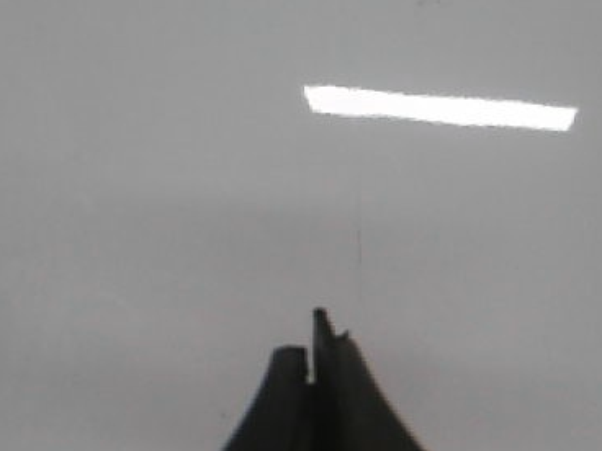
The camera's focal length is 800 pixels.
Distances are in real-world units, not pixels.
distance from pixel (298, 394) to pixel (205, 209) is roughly 22.6 centimetres
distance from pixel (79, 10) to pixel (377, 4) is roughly 11.8 centimetres
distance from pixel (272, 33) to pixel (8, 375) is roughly 17.4 centimetres
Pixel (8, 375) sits 33.3 centimetres from the camera.
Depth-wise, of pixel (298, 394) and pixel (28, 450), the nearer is pixel (298, 394).
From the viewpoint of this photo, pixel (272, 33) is 31.3 centimetres away.
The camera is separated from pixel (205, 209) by 31.9 centimetres.
